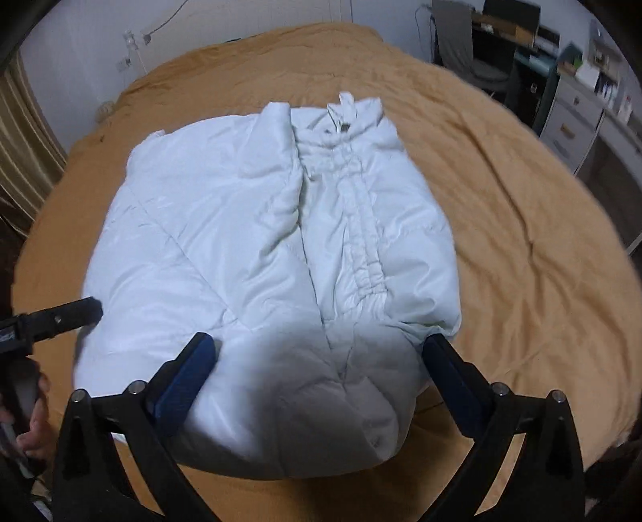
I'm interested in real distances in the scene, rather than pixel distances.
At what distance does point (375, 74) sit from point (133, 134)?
31.20 inches

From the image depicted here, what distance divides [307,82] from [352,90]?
15.2 centimetres

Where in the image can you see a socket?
(133, 44)

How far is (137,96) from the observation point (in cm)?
84.4

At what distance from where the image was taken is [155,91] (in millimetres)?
819

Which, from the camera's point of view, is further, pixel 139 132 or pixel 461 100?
pixel 139 132

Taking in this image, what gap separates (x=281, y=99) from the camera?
0.488 m

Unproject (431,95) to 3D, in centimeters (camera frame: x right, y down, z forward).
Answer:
(25.2, -37.2, 40.3)

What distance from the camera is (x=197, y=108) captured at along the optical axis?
0.558m

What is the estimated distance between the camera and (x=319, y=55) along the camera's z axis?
0.668 meters

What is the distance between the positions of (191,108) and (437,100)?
0.671 m

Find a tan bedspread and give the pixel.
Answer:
(522,225)

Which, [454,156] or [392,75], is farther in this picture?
[392,75]

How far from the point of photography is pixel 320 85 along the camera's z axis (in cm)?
50.7

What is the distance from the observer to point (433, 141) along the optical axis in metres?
0.311

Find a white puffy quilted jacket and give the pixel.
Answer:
[257, 241]

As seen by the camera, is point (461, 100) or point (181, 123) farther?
point (181, 123)

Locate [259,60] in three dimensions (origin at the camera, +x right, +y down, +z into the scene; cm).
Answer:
(-23.0, -84.1, 73.2)

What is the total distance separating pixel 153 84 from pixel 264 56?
26.86 inches

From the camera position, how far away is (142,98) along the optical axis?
81.5 cm
